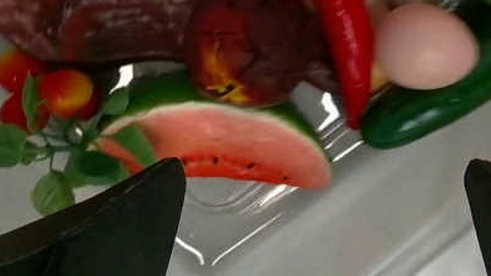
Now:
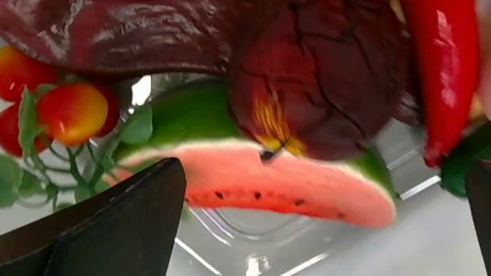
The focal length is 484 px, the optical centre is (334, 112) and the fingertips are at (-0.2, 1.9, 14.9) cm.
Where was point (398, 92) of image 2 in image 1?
[311, 52]
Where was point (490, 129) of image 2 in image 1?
[393, 89]
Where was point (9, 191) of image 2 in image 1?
[16, 148]
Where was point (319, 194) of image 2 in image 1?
[265, 155]
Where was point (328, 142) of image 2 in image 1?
[259, 82]
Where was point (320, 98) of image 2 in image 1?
[249, 45]
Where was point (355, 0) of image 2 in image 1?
out of view
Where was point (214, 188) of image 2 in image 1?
[179, 154]
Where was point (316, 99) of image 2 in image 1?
[246, 46]
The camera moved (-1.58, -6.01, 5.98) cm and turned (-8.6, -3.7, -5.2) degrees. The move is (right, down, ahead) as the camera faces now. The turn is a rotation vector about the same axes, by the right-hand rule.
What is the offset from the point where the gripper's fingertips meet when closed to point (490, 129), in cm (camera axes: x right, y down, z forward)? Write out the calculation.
Match in image 1: (393, 89)
Lens distortion: small
Corrected for the turn = (393, 89) rotated by (8.6, 3.7, 5.2) degrees = (432, 22)
Shift in y = 22 - 129 = -107 px
Pixels from centre = 22 - 112 = -90 px
Depth = (focal length * move down - pixels from centre * move ahead) / shift = (484 * (-6.01) - (-90) * 5.98) / (-107) = (-2908.84 - (-538.2)) / (-107) = -2370.64 / (-107) = 22.2 cm
Right of the camera = (x - centre x) * depth / focal length = (490 - 334) * 22.2 / 484 = 7.2 cm
Down from the camera = (y - centre y) * depth / focal length = (129 - 112) * 22.2 / 484 = 0.8 cm
Offset = (right, down, depth) - fingertips = (7.2, 0.8, 22.2) - (-0.2, 1.9, 14.9) = (7.4, -1.1, 7.3) cm
Between the fingers? no
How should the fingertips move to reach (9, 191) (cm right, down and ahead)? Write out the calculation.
Match in image 1: (16, 148)
Lens distortion: small
Corrected for the turn = (16, 148) rotated by (8.6, 3.7, 5.2) degrees = (59, 49)
Shift in y = 49 - 191 = -142 px
Pixels from centre = 49 - 112 = -63 px
Depth = (focal length * move down - pixels from centre * move ahead) / shift = (484 * (-6.01) - (-63) * 5.98) / (-142) = (-2908.84 - (-376.74)) / (-142) = -2532.1 / (-142) = 17.8 cm
Right of the camera = (x - centre x) * depth / focal length = (9 - 334) * 17.8 / 484 = -12.0 cm
Down from the camera = (y - centre y) * depth / focal length = (191 - 112) * 17.8 / 484 = 2.9 cm
Offset = (right, down, depth) - fingertips = (-12.0, 2.9, 17.8) - (-0.2, 1.9, 14.9) = (-11.8, 1.0, 2.9) cm
Between the fingers? no
